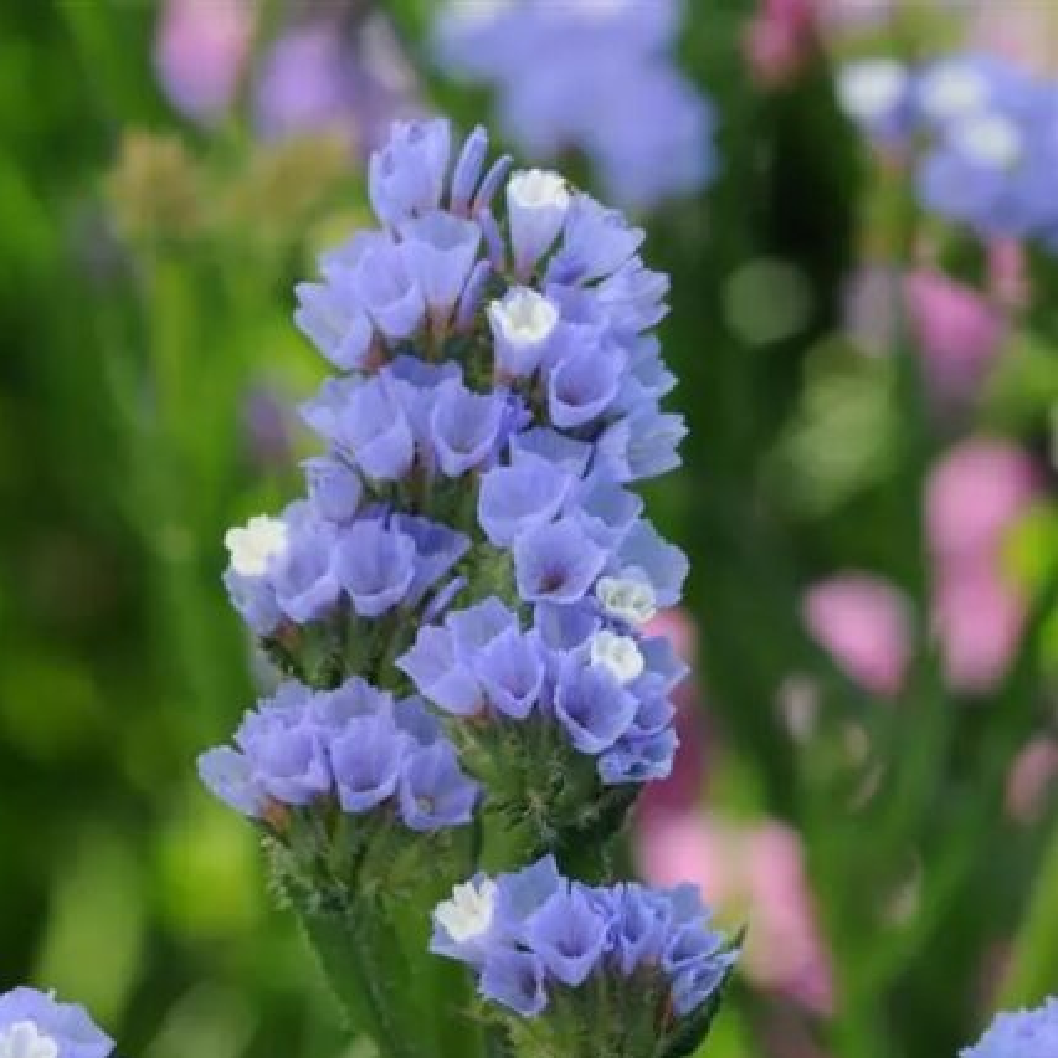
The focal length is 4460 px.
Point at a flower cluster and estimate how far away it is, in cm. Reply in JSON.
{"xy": [587, 954], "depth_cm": 39.8}
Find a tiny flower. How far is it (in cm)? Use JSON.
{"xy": [23, 1046], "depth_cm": 39.6}
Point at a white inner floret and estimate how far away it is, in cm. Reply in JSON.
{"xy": [525, 316], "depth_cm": 41.7}
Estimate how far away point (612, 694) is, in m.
0.401
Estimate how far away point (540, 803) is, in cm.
41.2
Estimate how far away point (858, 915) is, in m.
0.623
